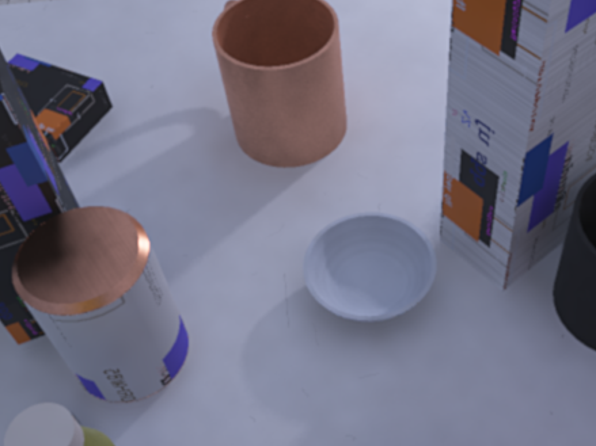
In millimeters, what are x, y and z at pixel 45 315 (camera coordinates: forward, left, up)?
(441, 132, -49)

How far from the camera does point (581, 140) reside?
18.61 inches

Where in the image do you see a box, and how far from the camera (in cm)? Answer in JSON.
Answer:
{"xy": [585, 29], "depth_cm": 39.5}

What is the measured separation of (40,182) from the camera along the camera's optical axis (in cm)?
46.2

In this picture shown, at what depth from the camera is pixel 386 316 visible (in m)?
0.506

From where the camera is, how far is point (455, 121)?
47.3 cm

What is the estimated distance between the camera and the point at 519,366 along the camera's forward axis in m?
0.502

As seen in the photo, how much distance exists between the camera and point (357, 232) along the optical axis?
56.4 centimetres

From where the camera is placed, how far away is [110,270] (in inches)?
17.53

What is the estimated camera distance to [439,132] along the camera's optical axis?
63.8cm
